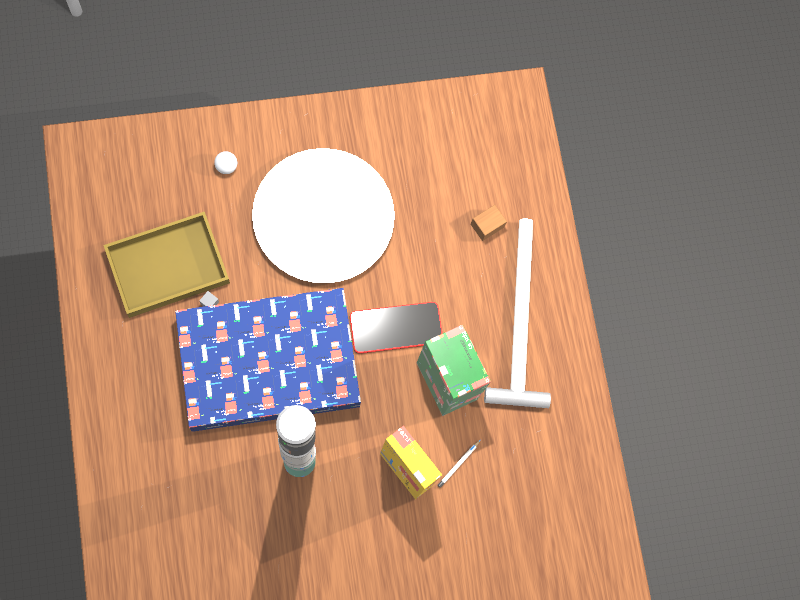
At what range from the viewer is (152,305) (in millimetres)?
2047

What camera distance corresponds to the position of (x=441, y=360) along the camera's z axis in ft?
6.27

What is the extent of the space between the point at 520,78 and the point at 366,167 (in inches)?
13.41

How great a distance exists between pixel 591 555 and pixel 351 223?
701 millimetres

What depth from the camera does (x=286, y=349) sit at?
2.02 meters

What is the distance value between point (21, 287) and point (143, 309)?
2.986 feet

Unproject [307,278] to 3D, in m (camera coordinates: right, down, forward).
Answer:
(-0.159, -0.037, 2.086)

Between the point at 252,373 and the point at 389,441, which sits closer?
the point at 389,441

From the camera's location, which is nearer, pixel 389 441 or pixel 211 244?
pixel 389 441

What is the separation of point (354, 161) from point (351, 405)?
1.445 feet

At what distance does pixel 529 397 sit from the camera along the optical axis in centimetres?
205.2

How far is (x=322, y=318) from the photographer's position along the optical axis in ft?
6.68

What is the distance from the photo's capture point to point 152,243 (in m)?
2.10

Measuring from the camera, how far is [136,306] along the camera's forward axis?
2068 millimetres

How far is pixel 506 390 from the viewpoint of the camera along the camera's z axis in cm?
205.5

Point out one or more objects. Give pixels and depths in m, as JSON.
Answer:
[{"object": "ball", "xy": [225, 162], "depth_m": 2.107}, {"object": "tray", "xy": [166, 264], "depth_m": 2.090}]

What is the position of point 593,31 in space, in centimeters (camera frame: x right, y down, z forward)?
(49.7, -69.0, 311.0)

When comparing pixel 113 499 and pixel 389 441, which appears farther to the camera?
pixel 113 499
